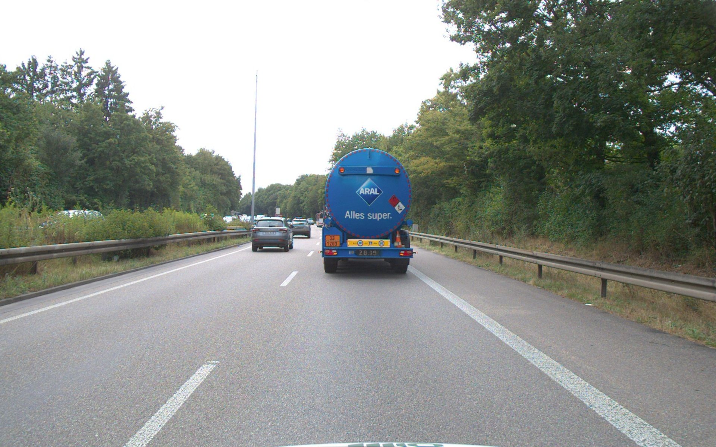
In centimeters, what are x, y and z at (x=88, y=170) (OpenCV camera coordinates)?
(-2918, -498, 6382)

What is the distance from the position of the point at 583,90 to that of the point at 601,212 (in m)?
4.49

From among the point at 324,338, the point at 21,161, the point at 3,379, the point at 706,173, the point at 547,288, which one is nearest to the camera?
the point at 3,379

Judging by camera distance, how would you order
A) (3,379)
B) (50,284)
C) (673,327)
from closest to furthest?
(3,379)
(673,327)
(50,284)

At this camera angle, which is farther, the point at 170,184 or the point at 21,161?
the point at 170,184

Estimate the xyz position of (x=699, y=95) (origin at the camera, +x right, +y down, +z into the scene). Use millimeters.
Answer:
(9495, -3351, 17062)

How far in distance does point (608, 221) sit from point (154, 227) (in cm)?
1613

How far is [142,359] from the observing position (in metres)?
6.35

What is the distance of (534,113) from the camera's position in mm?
21654

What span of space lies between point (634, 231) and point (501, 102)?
6.89 meters

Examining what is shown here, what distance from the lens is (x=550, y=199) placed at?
2728 centimetres

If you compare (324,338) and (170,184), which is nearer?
(324,338)

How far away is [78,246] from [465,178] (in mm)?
30049

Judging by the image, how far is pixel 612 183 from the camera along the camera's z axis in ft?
64.1

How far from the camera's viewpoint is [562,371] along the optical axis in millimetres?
6192

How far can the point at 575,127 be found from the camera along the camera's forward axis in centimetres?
2100

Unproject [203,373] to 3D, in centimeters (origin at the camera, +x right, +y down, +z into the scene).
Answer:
(-158, 145, 596)

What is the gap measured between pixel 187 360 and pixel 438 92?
52.6 metres

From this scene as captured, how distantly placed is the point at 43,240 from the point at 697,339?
1276 centimetres

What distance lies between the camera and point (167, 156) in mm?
76289

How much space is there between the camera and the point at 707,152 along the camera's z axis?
14.7 meters

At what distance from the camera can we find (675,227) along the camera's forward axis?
54.1 feet

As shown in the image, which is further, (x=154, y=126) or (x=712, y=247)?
(x=154, y=126)
